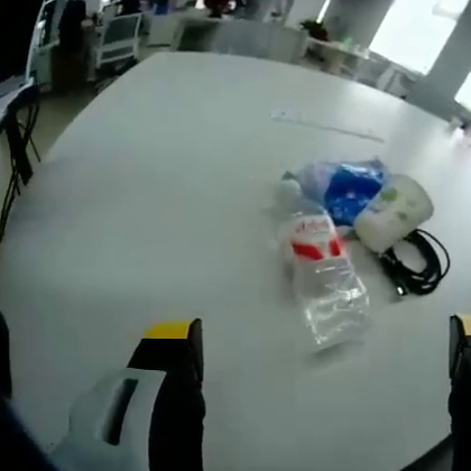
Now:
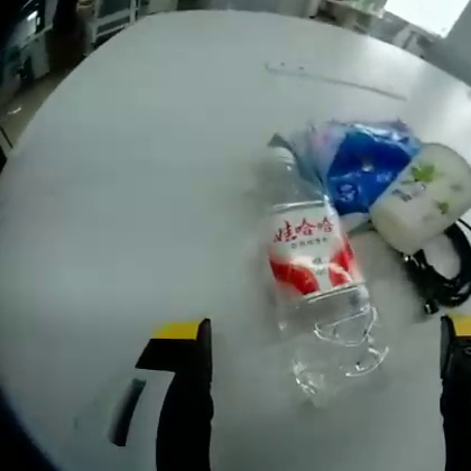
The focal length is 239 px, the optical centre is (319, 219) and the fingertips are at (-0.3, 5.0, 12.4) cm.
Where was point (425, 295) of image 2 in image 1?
[397, 283]
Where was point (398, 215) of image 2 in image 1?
[372, 224]
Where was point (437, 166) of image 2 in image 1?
[397, 189]
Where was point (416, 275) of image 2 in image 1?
[389, 269]
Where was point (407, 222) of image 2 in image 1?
[378, 228]
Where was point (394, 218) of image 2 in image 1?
[369, 226]
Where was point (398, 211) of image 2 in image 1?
[372, 221]
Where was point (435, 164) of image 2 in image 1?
[396, 187]
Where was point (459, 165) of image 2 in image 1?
[413, 187]
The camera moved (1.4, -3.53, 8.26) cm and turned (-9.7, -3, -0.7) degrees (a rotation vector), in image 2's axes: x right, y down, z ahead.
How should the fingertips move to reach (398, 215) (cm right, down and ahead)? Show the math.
In image 1: (372, 224)
Lens distortion: small
Corrected for the turn = (372, 224) rotated by (9.7, 3, 0.7) degrees = (386, 184)
Disparity in y = 184 - 215 = -31 px
Pixels from centre = 184 - 219 = -35 px
Depth = (focal length * move down - pixels from centre * move ahead) / disparity = (239 * (-3.53) - (-35) * 8.26) / (-31) = (-843.67 - (-289.1)) / (-31) = -554.57 / (-31) = 17.9 cm
Right of the camera ~ 6.2 cm
Down from the camera ~ -0.3 cm
Offset = (right, down, depth) - fingertips = (6.2, -0.3, 17.9) - (-0.3, 5.0, 12.4) = (6.5, -5.3, 5.5) cm
If I closed now, would that point be between the fingertips? no
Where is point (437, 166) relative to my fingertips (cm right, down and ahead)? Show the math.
In image 1: (397, 189)
Lens distortion: too large to triangulate
Depth ~ 16.9 cm
Right of the camera ~ 9.4 cm
Down from the camera ~ -4.2 cm
Offset = (right, down, depth) - fingertips = (9.4, -4.2, 16.9) - (-0.3, 5.0, 12.4) = (9.7, -9.2, 4.5) cm
If I closed now, would that point be between the fingertips? no
